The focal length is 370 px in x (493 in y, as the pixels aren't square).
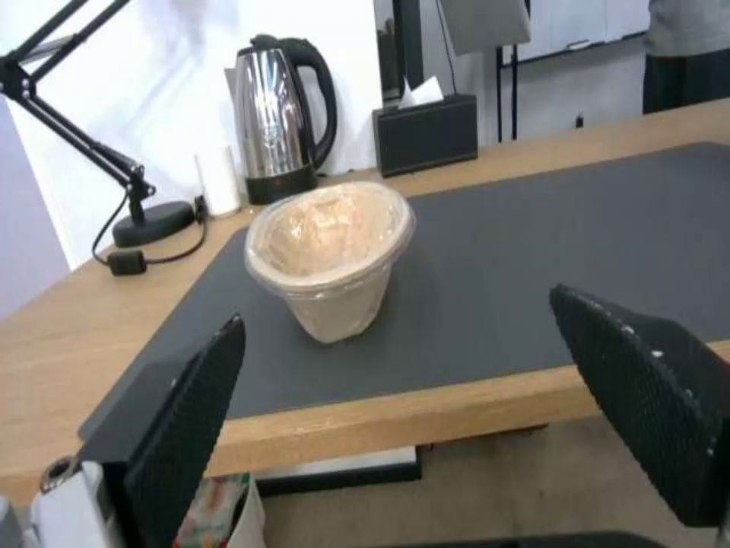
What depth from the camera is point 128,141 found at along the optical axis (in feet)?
3.12

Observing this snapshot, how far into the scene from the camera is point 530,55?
2570 millimetres

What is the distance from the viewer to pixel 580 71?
2631mm

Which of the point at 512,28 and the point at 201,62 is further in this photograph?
the point at 512,28

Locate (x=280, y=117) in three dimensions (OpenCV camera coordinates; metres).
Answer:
(-0.178, -0.250, 0.761)

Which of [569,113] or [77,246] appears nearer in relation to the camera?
[77,246]

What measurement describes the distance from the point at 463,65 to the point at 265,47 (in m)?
2.36

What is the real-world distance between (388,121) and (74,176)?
0.87 meters

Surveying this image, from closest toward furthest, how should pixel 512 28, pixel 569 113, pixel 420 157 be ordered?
pixel 420 157, pixel 512 28, pixel 569 113

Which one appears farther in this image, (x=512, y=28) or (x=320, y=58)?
(x=512, y=28)

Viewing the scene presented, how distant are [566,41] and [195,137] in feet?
8.56

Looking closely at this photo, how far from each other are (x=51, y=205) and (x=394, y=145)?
3.078 ft

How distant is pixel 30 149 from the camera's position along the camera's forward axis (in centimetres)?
94.4

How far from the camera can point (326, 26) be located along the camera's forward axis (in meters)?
0.82

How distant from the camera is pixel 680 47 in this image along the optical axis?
1.04 metres

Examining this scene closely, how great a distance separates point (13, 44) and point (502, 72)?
2.70 meters

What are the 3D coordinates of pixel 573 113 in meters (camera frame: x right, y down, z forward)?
(1.538, -0.921, 2.723)

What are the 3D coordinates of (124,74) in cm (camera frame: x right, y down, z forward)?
(-59.7, -37.9, 89.8)

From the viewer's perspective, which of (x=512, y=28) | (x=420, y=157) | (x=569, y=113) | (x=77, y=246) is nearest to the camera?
(x=420, y=157)

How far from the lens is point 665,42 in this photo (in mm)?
1073

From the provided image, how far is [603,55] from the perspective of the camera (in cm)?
259.2

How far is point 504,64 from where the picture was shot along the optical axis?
8.806 ft

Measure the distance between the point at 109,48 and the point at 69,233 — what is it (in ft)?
1.39
